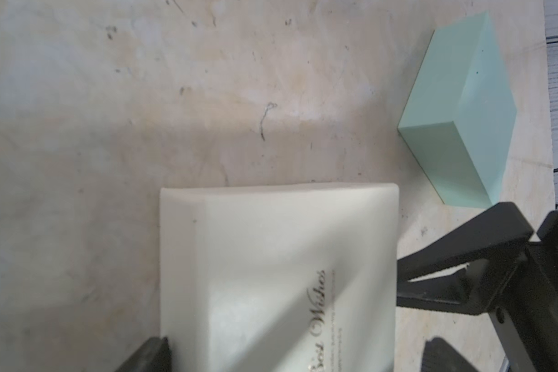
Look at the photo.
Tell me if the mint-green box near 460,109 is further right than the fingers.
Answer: Yes.
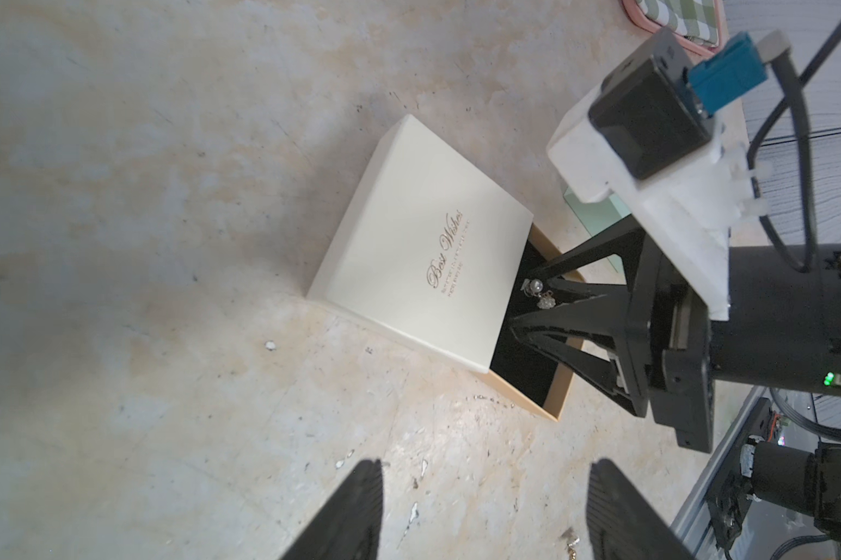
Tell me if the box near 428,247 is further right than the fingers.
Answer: No.
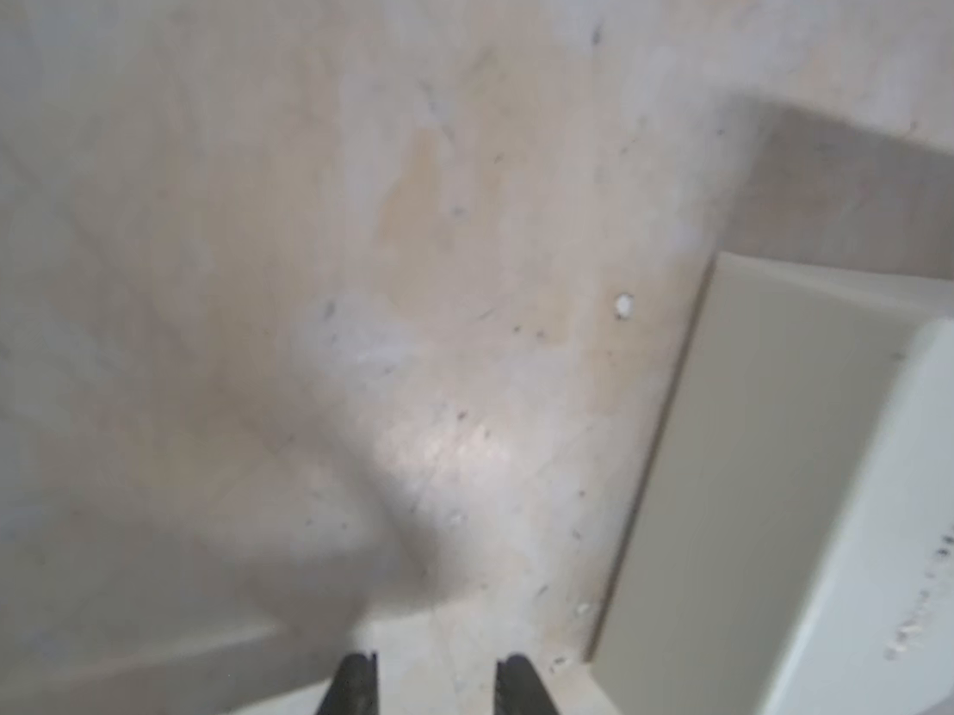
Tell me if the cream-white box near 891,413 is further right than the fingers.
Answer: Yes.
